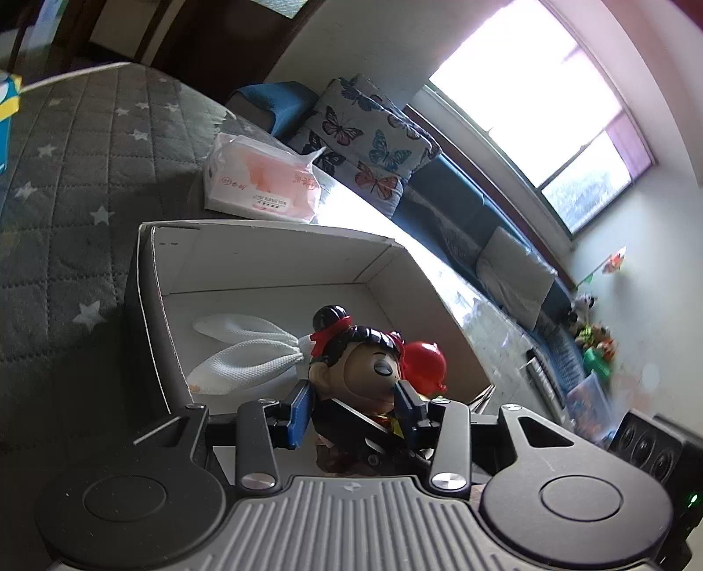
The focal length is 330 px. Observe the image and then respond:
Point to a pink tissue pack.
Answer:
[259, 185]

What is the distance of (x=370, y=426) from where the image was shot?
0.130 meters

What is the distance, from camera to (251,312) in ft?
0.833

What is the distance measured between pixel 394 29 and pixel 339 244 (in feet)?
6.042

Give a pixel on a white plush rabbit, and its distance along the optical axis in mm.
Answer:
[246,351], 195 mm

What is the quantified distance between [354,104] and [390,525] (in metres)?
1.661

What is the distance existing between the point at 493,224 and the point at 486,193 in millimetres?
298

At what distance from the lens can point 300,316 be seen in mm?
290

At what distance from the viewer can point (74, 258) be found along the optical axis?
17.2cm

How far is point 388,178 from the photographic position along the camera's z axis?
149.5cm

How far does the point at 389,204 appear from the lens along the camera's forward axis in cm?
150.7

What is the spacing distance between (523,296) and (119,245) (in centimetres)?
215.6

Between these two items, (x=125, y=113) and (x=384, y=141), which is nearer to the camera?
(x=125, y=113)

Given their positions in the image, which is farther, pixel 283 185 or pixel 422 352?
pixel 283 185

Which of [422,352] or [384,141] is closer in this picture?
[422,352]

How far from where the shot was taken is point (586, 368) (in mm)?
1811

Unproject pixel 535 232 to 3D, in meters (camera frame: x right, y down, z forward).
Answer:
(1.478, -0.629, 2.323)

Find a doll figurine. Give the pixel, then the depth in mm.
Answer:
[360, 374], 150 mm

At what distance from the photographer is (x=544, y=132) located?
7.132ft

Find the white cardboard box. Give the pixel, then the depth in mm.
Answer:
(264, 263), 245 mm

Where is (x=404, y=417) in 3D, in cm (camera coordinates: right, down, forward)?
(1.8, 4.0, 11.5)
